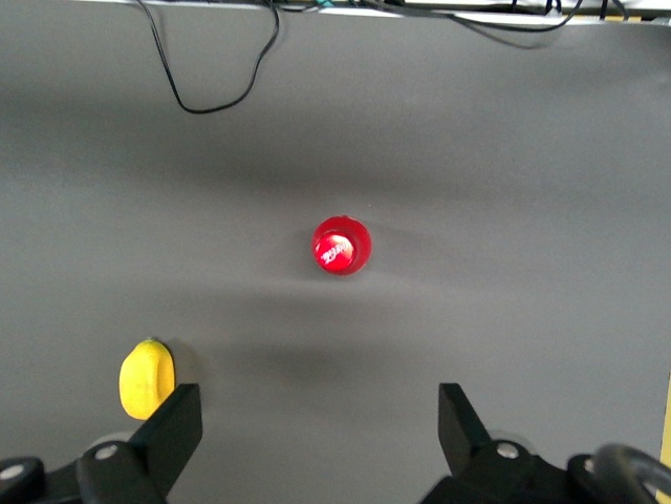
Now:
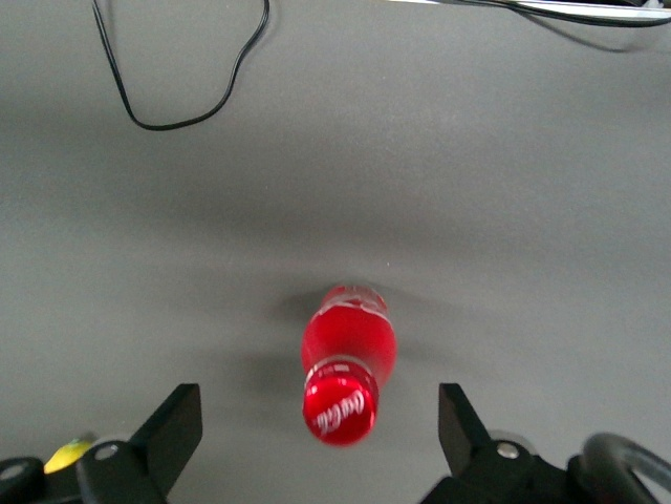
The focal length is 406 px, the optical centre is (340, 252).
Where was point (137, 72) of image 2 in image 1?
[184, 72]
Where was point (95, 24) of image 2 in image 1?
[153, 39]
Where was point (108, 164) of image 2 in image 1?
[164, 139]
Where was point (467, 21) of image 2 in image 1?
[421, 29]
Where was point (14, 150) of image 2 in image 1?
[94, 131]
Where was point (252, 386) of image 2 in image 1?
[273, 298]
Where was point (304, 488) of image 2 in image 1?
[313, 372]
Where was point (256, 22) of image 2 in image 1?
[269, 33]
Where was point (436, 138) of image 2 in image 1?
[401, 113]
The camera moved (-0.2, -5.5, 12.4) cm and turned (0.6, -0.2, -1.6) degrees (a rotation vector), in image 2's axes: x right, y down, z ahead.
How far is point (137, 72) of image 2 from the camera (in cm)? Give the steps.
Same point in image 1: (184, 72)
Lens distortion: small
Without the rotation = (184, 72) rotated by (-0.6, 0.2, 1.6) degrees = (191, 73)
Disparity in x = 191 − 137 = 54 px
Pixels from centre = 191 − 340 = -149 px
Depth = (focal length × move right − pixels from centre × move ahead) ÷ disparity = (406 × (-0.2) − (-149) × 12.4) ÷ 54 = (-81.2 − (-1847.6)) ÷ 54 = 1766.4 ÷ 54 = 32.7 cm
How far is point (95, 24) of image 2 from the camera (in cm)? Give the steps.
Same point in image 1: (153, 39)
Lens distortion: small
Without the rotation = (153, 39) rotated by (-0.6, 0.2, 1.6) degrees = (162, 40)
Disparity in x = 162 − 95 = 67 px
Pixels from centre = 162 − 340 = -178 px
Depth = (focal length × move right − pixels from centre × move ahead) ÷ disparity = (406 × (-0.2) − (-178) × 12.4) ÷ 67 = (-81.2 − (-2207.2)) ÷ 67 = 2126 ÷ 67 = 31.7 cm
